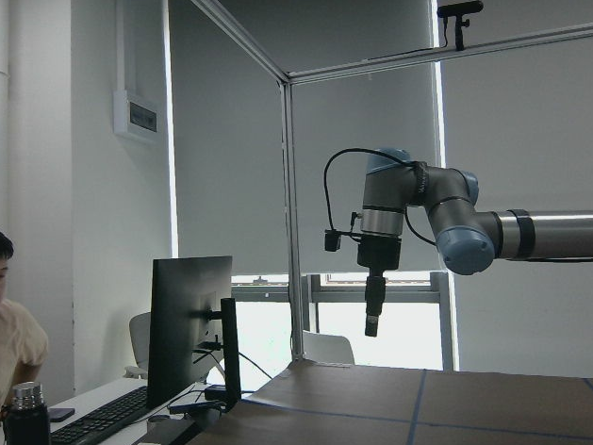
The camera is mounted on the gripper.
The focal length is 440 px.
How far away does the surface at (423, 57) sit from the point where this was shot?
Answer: 131 centimetres
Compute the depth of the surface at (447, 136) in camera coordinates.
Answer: 239 centimetres
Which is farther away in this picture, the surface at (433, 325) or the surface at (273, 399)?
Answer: the surface at (433, 325)
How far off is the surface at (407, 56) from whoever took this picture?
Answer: 132 centimetres
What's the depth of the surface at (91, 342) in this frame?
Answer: 219 centimetres
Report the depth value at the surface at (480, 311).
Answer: 228 centimetres
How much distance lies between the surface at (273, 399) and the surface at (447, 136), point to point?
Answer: 184 centimetres
